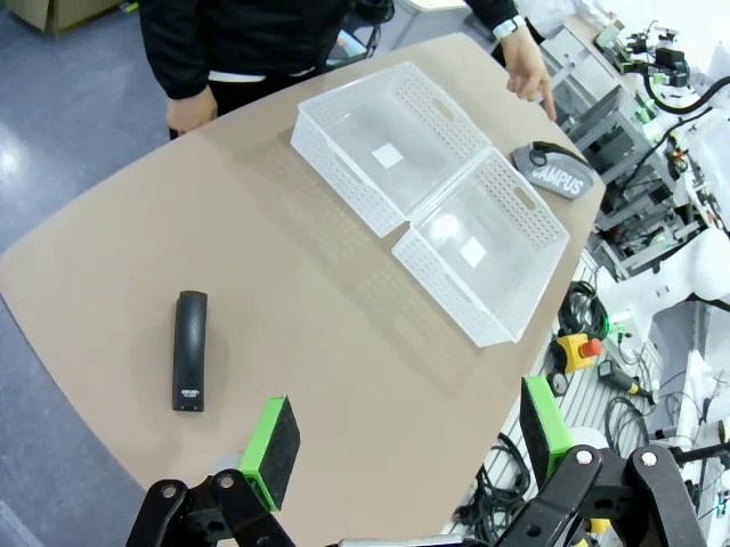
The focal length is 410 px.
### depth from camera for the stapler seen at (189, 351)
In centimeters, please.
About 36.0 centimeters from the camera.

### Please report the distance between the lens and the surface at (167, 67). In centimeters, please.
It's about 48.8 centimeters away.

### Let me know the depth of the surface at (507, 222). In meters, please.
Estimated at 0.722 meters.

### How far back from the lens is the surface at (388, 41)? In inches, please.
Around 86.9 inches.

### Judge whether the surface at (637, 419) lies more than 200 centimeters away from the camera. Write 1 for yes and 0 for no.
0

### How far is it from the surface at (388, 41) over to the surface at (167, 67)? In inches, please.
My estimate is 82.7 inches.

